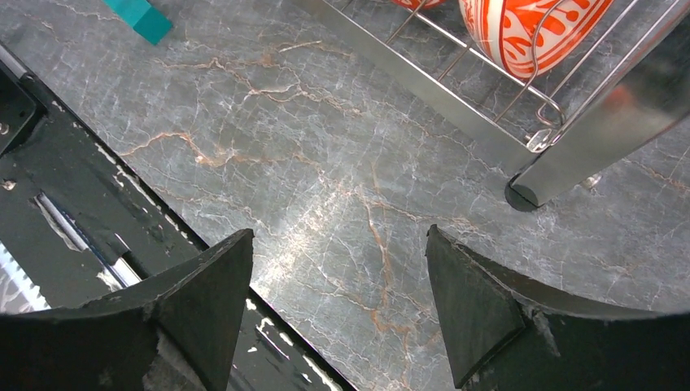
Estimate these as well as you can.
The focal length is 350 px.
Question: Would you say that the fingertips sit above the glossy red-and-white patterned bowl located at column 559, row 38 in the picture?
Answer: no

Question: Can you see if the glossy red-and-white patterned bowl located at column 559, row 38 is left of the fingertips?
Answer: no

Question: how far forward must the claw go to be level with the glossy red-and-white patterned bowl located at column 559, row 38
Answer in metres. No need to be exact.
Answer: ~0.10 m

